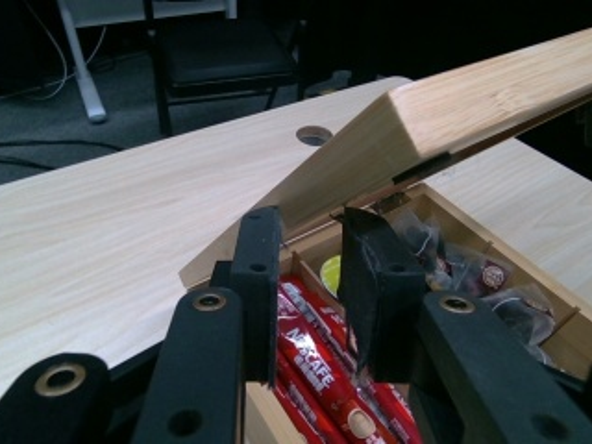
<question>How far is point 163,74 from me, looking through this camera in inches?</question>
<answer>roughly 42.8 inches</answer>
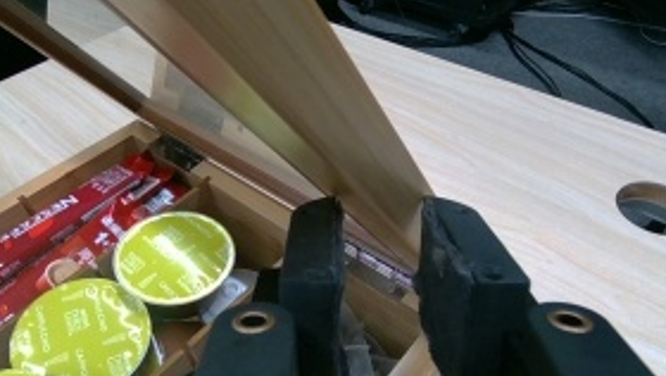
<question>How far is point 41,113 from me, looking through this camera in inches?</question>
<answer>roughly 18.3 inches</answer>
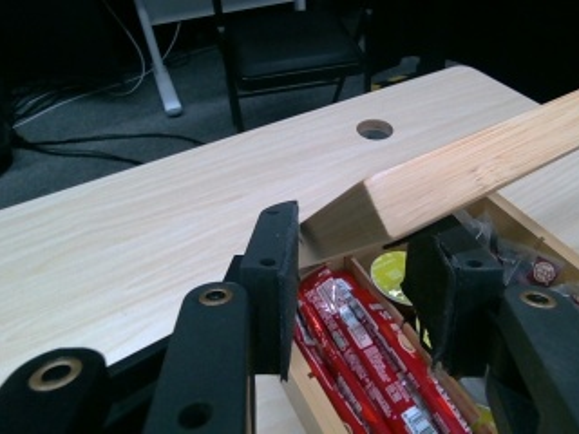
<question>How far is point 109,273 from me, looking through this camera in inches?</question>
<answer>roughly 15.3 inches</answer>
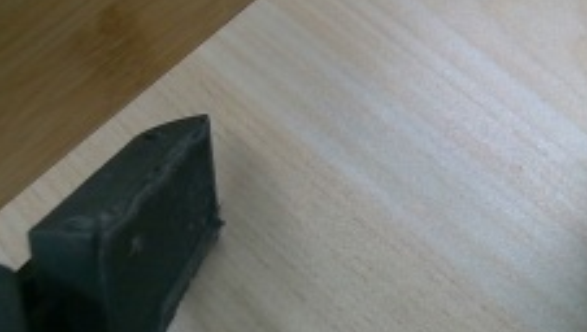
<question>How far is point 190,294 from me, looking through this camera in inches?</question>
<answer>roughly 4.1 inches</answer>
